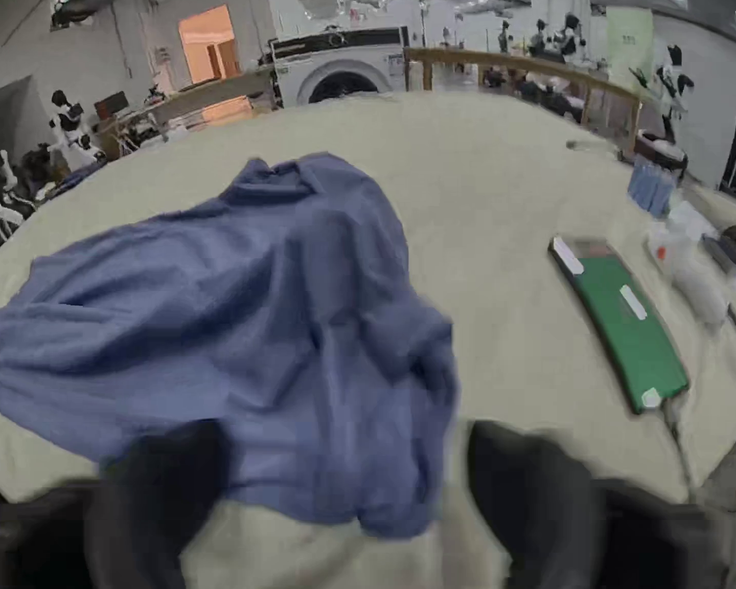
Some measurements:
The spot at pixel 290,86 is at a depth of 108.4 cm.
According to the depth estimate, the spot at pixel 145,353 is 16.3 cm from the camera.
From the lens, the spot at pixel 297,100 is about 114.2 cm away.
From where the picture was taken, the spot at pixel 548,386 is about 15.1 cm away.
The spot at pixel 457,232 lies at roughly 25.1 cm from the camera.
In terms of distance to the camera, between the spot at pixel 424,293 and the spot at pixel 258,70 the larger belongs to the spot at pixel 258,70.
